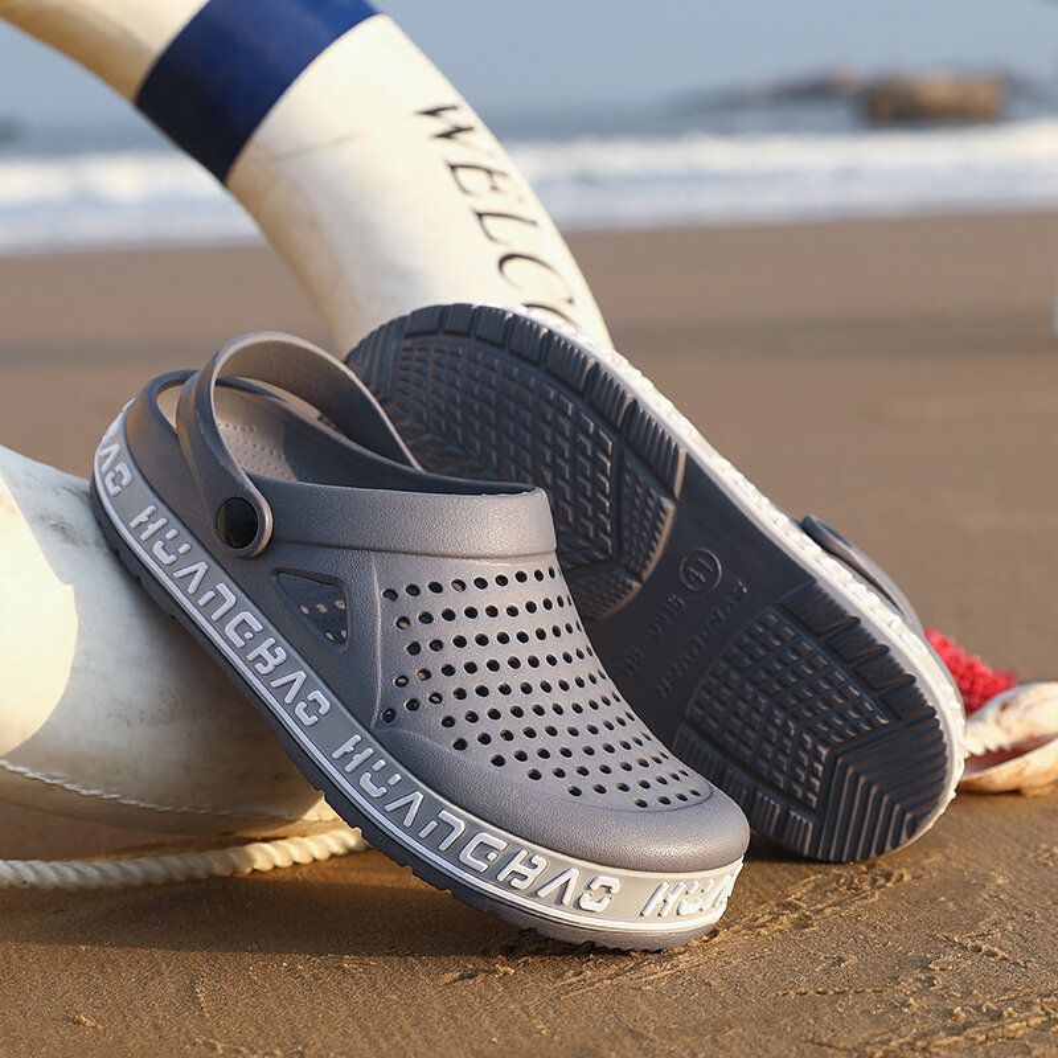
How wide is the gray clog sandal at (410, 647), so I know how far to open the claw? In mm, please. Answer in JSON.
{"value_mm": 123}
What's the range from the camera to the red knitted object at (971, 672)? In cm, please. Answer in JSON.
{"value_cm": 109.5}
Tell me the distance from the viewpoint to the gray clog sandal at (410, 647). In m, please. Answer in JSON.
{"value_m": 0.846}
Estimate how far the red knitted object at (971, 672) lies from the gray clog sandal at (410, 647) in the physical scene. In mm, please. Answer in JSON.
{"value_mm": 346}
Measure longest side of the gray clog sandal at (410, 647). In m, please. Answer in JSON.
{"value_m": 0.269}
